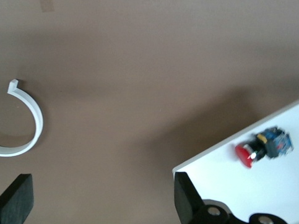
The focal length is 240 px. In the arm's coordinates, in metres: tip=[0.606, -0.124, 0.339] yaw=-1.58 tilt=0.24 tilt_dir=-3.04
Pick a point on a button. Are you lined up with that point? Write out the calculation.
Button: at (262, 148)
Spot straight below the gripper: (110, 63)
Offset right in the image: about 0.249 m
Offset up in the image: about -0.115 m
Image right, in the arm's axes = (cos(yaw), sin(yaw)) = (cos(-1.58), sin(-1.58)) = (-0.009, -1.000)
Image up, in the arm's axes = (-sin(yaw), cos(yaw)) = (1.000, -0.009)
Move = offset right * image right + offset up * image up = 0.249 * (-0.009, -1.000) + (-0.115) * (1.000, -0.009) = (-0.117, -0.248) m
Target = tip + move = (0.606, -0.124) + (-0.117, -0.248) = (0.489, -0.372) m
Distance to move = sqrt((-0.117)^2 + (-0.248)^2) = 0.274 m
Lined up (within 0.02 m)? 0.274 >= 0.02, so no
